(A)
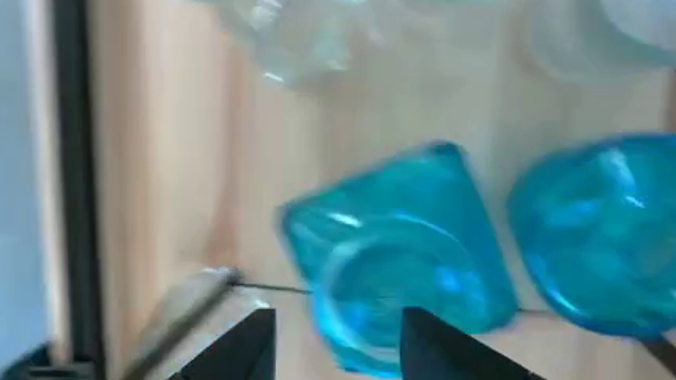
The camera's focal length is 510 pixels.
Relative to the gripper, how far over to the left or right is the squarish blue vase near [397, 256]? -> Right by 2.0 centimetres
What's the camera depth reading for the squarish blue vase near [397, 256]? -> ~15.6 centimetres
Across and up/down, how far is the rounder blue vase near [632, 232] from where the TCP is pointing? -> Right by 9.2 centimetres, up by 0.6 centimetres
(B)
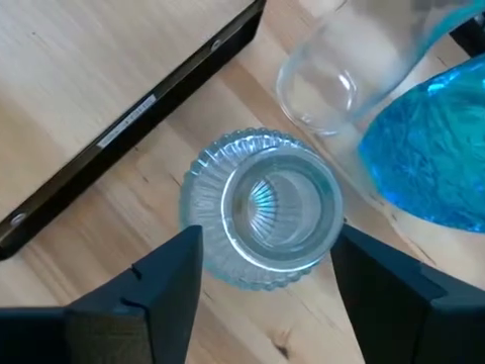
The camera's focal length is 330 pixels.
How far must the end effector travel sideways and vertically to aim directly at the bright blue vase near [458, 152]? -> Right by 7.5 centimetres, up by 2.2 centimetres
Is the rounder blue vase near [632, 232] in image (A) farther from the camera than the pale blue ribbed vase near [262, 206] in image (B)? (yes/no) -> Yes
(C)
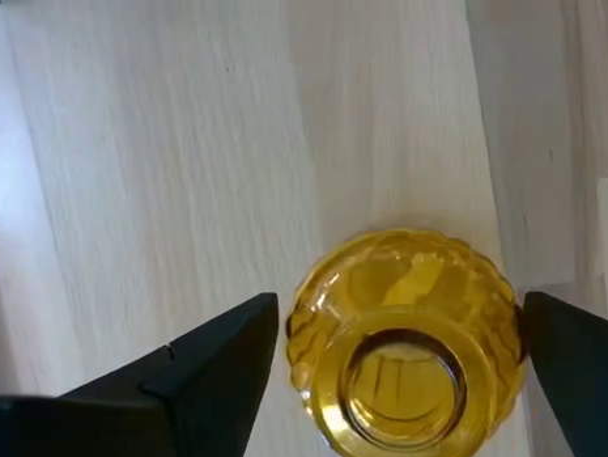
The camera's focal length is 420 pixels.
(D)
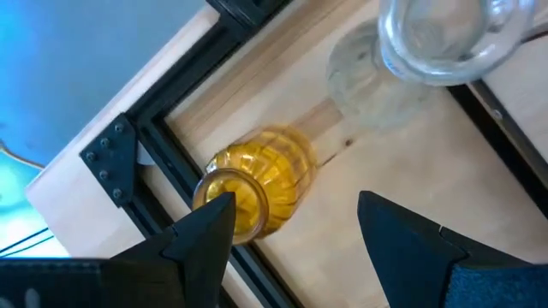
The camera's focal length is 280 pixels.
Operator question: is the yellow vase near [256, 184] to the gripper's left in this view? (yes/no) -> Yes
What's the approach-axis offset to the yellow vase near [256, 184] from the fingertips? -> ~2.1 centimetres
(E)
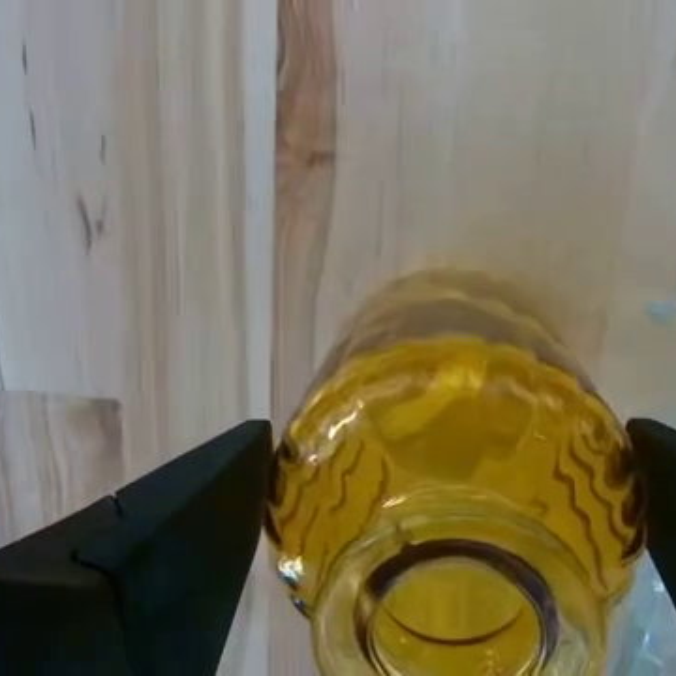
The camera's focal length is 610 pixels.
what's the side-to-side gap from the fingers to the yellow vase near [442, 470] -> Left by 0.4 centimetres
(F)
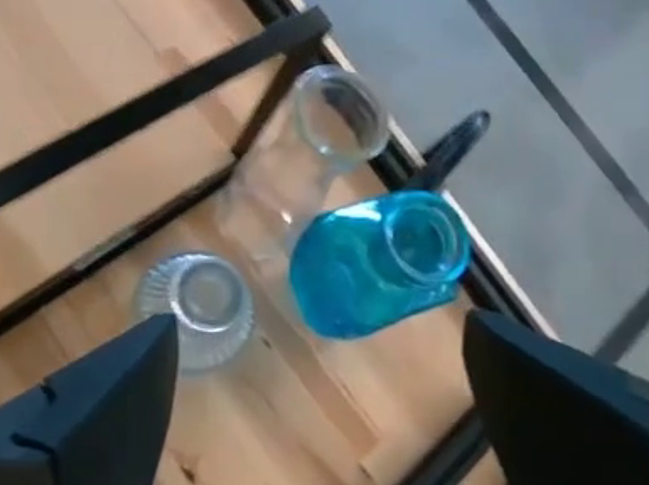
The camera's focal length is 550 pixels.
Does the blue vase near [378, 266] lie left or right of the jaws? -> Right
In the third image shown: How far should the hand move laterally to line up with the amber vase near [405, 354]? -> Left by 0.1 centimetres
